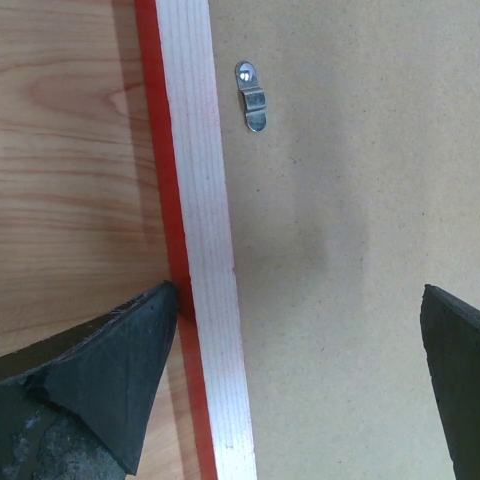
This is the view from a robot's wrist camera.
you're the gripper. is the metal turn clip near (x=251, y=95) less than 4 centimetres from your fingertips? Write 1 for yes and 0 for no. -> 0
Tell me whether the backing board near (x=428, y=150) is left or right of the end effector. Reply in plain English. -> The backing board near (x=428, y=150)? right.
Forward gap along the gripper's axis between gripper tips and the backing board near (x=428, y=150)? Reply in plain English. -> Close to 8 centimetres.
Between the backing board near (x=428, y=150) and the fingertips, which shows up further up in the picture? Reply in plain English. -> The backing board near (x=428, y=150) is further up in the picture.
